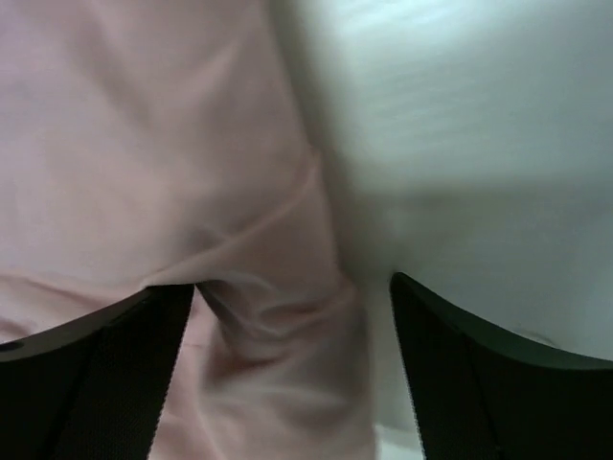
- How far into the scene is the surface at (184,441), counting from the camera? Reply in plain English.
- Somewhere near 19.6 cm.
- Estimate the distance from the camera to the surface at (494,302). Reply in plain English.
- Depth: 13.4 cm.
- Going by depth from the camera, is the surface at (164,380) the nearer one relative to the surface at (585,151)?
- no
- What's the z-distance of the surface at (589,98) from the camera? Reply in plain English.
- I'd say 9.0 cm.
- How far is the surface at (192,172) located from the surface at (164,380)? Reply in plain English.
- About 6.8 cm, straight-line.
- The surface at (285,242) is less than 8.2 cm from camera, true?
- no
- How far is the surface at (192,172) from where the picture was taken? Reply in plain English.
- I'd estimate 12.2 cm.
